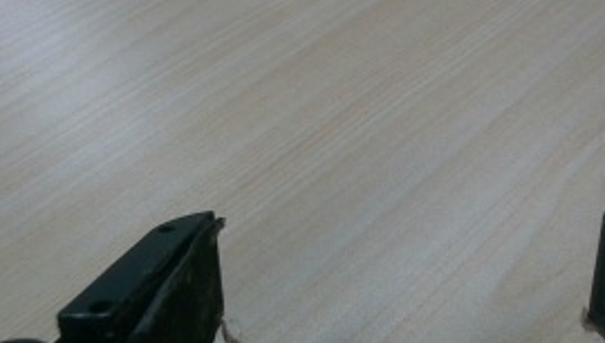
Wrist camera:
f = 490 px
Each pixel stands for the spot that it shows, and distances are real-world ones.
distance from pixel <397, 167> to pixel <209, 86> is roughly 3 in
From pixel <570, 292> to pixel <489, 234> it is 1 in.
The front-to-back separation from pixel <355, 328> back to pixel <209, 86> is 3 in.
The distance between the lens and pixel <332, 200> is 6 in.
